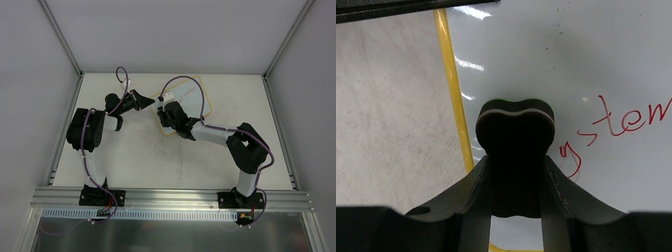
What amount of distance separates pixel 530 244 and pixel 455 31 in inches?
6.27

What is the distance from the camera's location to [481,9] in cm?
12.0

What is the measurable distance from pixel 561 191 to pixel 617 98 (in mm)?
73

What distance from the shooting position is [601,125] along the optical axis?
0.483 feet

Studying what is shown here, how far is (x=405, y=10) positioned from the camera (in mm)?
114

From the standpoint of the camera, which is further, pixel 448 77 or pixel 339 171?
pixel 339 171

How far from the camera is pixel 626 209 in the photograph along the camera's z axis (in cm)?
17.9

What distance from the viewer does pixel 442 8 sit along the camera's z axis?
0.12m

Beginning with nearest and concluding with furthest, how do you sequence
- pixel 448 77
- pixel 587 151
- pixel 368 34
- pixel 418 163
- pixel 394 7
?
pixel 394 7, pixel 448 77, pixel 587 151, pixel 418 163, pixel 368 34

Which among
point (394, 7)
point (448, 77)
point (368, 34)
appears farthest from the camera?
point (368, 34)

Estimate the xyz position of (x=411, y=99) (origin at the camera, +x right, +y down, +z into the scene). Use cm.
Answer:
(-8.9, -2.6, 26.0)

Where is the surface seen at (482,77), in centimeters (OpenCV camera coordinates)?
(-1.0, -2.4, 13.5)

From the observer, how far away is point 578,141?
0.500 feet

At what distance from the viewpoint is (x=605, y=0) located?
11.7 cm

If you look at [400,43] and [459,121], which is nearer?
[459,121]

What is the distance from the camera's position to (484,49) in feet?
0.42

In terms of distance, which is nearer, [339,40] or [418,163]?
[418,163]

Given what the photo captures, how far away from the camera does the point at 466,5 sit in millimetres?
117

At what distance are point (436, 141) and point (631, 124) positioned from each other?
17.2 cm

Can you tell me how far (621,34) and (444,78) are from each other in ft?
0.59

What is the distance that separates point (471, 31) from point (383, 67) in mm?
179

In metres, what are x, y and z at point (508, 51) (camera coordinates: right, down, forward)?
(0.003, -0.036, 0.128)

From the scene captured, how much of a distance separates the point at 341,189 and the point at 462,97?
18.6cm
